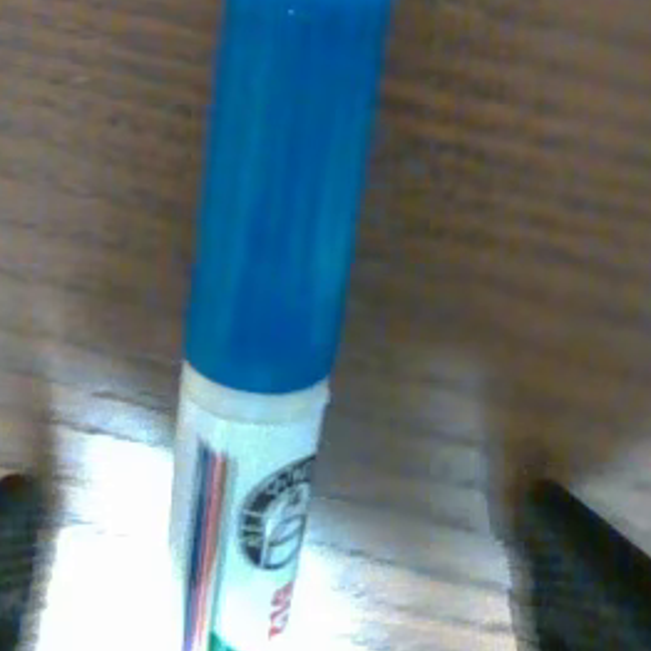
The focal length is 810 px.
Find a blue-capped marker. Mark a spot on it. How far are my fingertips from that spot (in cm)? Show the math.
Where the fingertips would meet: pixel (269, 520), depth: about 9.5 cm
Blue-capped marker: pixel (306, 13), depth: about 6.3 cm
Ahead = object depth - fingertip depth = 6.3 - 9.5 = -3.2 cm
Right of the fingertips: about 0.3 cm
Down from the fingertips: about -5.1 cm
Distance = sqrt(ahead^2 + right^2 + down^2) = sqrt((-3.2)^2 + 0.3^2 + (-5.1)^2) = 6.0 cm
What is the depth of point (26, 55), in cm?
8.0
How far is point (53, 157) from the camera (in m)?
0.08
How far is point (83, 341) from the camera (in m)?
0.09
